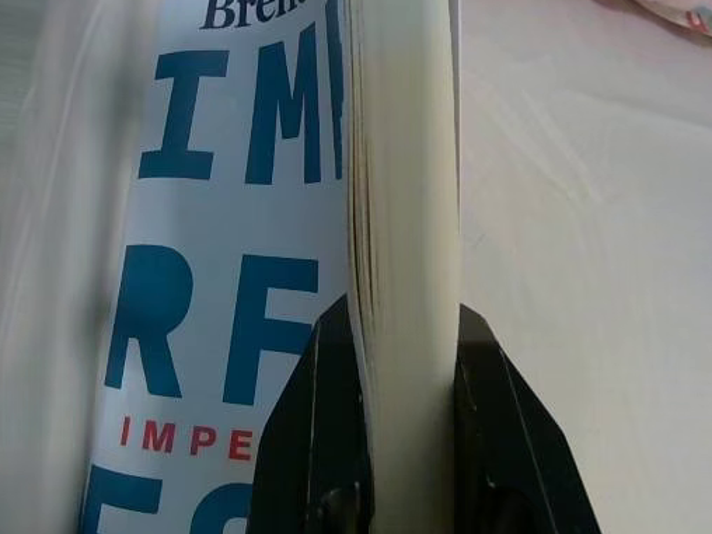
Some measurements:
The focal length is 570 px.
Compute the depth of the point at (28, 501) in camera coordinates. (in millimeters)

147mm

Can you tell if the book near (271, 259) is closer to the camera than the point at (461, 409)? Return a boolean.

false

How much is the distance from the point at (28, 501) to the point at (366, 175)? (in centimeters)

13.3cm

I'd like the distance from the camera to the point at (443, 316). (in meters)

0.073m

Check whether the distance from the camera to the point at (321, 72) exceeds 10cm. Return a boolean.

true

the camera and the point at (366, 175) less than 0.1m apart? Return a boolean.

true

